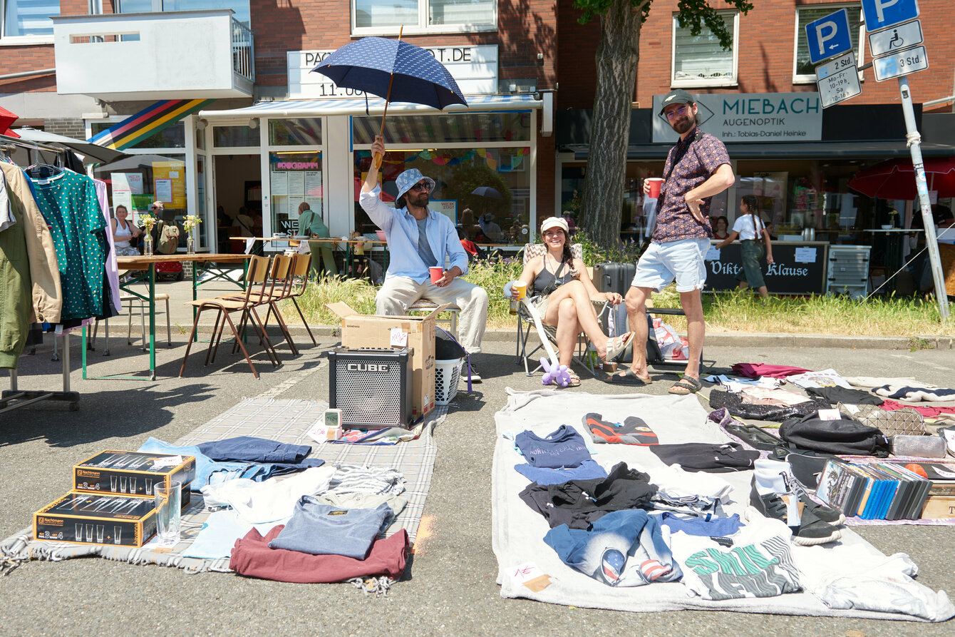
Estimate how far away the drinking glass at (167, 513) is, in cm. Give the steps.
Edge pixels: (167, 480), (167, 545)
True size ≈ 27.6 cm
Apparent size = 545 − 480 = 65 px
Focal length ≈ 700 px
Distance = focal length × true size ÷ apparent size = 700 × 27.6 ÷ 65 = 297.2 cm
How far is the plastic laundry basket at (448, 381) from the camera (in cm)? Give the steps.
Edge pixels: (447, 359), (447, 404)
True size ≈ 32.6 cm
Apparent size = 404 − 359 = 45 px
Distance = focal length × true size ÷ apparent size = 700 × 32.6 ÷ 45 = 507.1 cm
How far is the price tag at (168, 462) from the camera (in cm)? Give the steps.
Edge pixels: (151, 466), (182, 461)
True size ≈ 14.3 cm
Apparent size = √((182 − 151)² + (466 − 461)²) = 31 px
Distance = focal length × true size ÷ apparent size = 700 × 14.3 ÷ 31 = 322.9 cm
